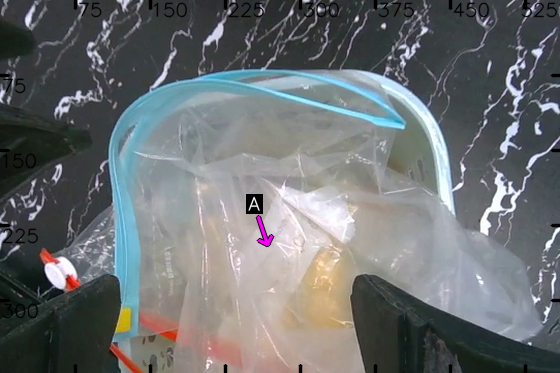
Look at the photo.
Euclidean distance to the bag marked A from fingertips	9.6 centimeters.
